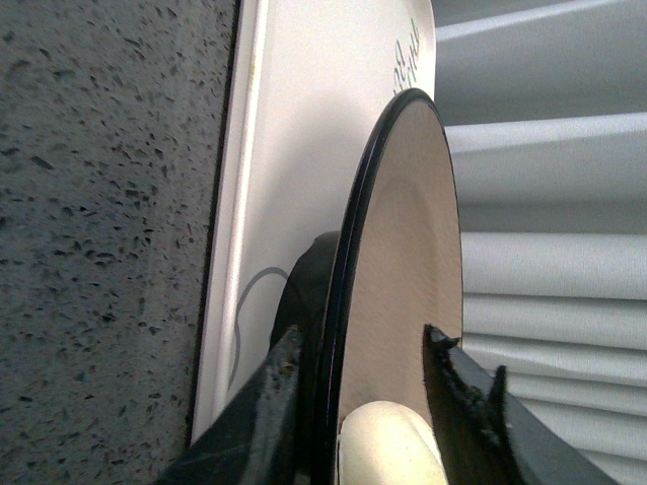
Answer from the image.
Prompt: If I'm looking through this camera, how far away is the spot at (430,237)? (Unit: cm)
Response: Roughly 22.8 centimeters

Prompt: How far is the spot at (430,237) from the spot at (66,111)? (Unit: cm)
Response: Roughly 18.7 centimeters

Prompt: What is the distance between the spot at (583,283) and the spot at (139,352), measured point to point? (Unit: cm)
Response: Roughly 35.6 centimeters

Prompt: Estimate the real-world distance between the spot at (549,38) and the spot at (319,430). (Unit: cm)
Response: Roughly 43.2 centimeters

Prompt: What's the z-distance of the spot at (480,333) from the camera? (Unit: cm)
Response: Roughly 37.4 centimeters

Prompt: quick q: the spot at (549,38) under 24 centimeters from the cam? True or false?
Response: False

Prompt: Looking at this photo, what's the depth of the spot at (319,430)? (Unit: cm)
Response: Roughly 7.9 centimeters

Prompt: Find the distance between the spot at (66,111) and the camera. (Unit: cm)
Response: Roughly 8.1 centimeters

